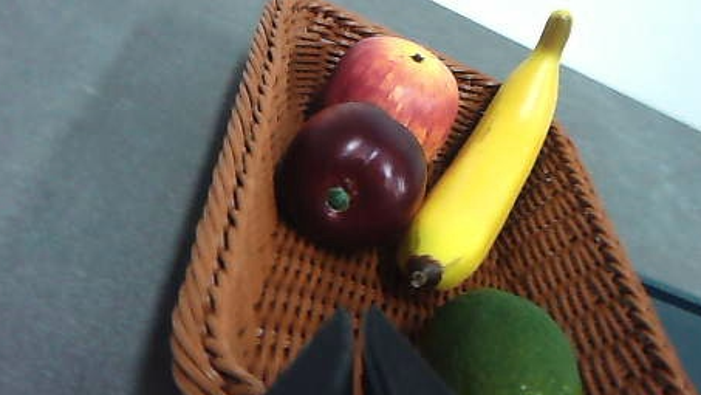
### What is the distance between the camera and the red apple in cm? Number only.
34.3

### In this picture, how far from the camera is the avocado in cm? Number only.
23.4

### 10 cm: is the dark purple round fruit wider than that? (Y/N)
N

### Which one is deeper in the image, the yellow banana or the dark purple round fruit?
yellow banana

